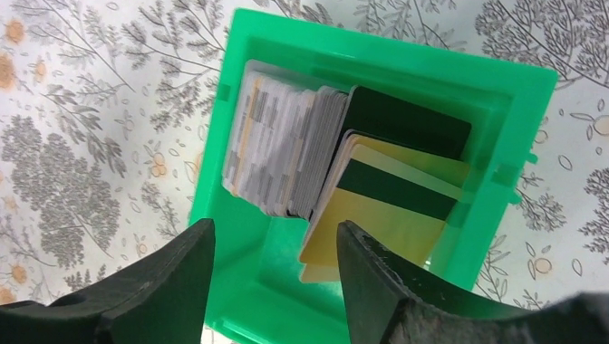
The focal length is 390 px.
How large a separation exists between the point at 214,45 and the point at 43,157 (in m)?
0.193

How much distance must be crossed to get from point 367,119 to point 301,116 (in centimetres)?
2.6

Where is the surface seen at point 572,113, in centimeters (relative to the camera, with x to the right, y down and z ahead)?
(12.5, -2.7, 19.2)

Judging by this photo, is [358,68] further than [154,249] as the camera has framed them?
No

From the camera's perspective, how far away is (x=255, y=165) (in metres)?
0.167

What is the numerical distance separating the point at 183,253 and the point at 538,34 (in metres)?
0.191

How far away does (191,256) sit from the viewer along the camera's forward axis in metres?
0.105

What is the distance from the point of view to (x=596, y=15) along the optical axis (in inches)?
7.30

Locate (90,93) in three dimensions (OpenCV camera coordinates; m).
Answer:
(-0.168, -0.061, 0.295)

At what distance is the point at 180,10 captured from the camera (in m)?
0.259

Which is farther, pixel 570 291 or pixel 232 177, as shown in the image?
pixel 570 291

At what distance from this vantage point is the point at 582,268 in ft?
0.645

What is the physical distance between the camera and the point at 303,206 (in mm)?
161

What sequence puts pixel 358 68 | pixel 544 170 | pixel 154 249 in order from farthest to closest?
pixel 154 249, pixel 544 170, pixel 358 68

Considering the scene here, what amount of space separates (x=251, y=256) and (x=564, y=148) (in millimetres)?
174

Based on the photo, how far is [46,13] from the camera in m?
0.303

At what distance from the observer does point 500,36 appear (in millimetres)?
198

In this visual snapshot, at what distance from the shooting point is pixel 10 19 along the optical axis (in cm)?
31.9

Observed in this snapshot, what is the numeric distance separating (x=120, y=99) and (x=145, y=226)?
0.098 meters

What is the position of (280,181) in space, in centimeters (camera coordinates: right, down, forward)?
(-1.0, 0.4, 16.3)

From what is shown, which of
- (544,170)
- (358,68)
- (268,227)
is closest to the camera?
(358,68)

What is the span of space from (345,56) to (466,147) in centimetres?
6.9

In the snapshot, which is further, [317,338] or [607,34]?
[317,338]
